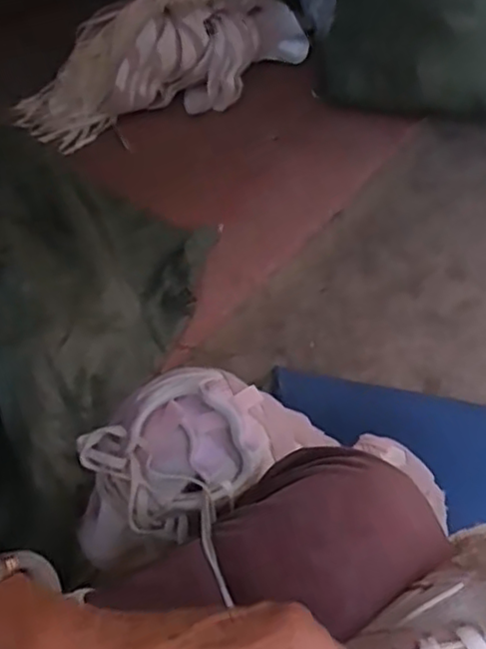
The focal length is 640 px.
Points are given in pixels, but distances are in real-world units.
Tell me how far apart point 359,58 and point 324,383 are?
0.74 metres

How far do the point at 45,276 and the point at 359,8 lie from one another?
34.56 inches

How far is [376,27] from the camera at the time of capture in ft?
3.94

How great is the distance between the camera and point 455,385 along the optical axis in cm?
95.0

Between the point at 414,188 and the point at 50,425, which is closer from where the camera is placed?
the point at 50,425

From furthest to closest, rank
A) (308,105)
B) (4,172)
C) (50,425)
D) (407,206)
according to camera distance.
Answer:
1. (308,105)
2. (407,206)
3. (4,172)
4. (50,425)

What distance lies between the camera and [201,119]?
4.498ft

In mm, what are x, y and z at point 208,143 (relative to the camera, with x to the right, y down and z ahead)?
(-72, -377, 1304)

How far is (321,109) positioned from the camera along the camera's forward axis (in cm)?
135.4

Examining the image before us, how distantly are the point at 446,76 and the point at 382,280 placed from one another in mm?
491

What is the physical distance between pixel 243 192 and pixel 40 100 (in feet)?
1.54

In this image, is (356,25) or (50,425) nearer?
(50,425)

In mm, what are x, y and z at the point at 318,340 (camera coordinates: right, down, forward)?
(119, 24, 990)

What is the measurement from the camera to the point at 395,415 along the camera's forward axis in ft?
2.88

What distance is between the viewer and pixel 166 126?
1.36 m

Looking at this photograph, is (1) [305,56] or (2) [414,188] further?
(1) [305,56]

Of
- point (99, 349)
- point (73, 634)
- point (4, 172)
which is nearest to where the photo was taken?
point (73, 634)

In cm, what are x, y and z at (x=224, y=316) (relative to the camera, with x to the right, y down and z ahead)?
(-2.8, -1.5, 99.5)

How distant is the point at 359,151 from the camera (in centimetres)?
130.2

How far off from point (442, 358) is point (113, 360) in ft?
1.65

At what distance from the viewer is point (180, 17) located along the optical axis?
1.31 meters

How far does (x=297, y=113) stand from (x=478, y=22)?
414 millimetres

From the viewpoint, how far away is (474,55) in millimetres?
1190
